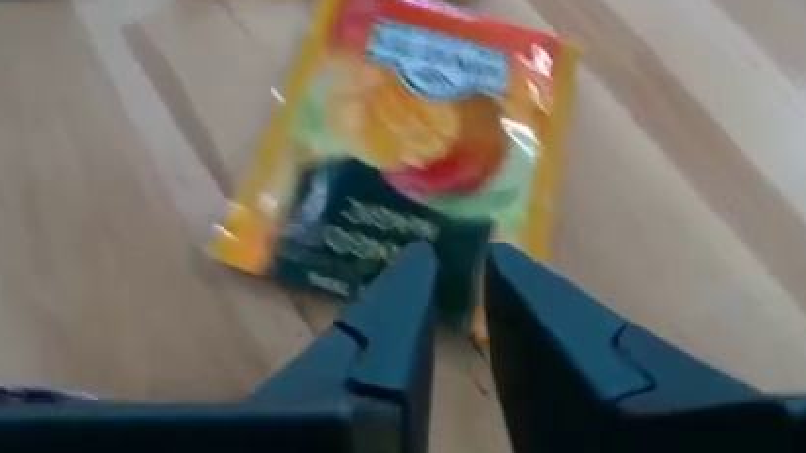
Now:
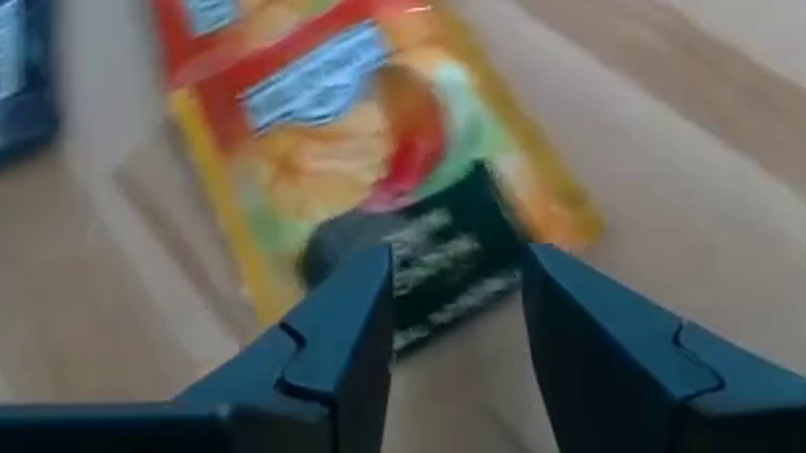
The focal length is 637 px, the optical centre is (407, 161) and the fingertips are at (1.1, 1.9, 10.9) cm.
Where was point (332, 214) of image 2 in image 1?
[362, 159]
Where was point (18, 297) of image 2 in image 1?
out of view
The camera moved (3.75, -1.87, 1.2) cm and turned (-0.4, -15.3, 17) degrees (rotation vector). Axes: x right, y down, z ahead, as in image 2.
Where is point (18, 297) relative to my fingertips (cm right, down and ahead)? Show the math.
Same point in image 1: out of view, so can't triangulate
Depth ≈ 13.9 cm
Right of the camera = (x − centre x) × depth ÷ focal length = (18 − 407) × 13.9 ÷ 637 = -8.5 cm
Down from the camera = (y − centre y) × depth ÷ focal length = (297 − 161) × 13.9 ÷ 637 = 3.0 cm
Offset = (right, down, depth) − fingertips = (-8.5, 3.0, 13.9) − (1.1, 1.9, 10.9) = (-9.6, 1.1, 3.0) cm
Is that point where the fingertips would close? no
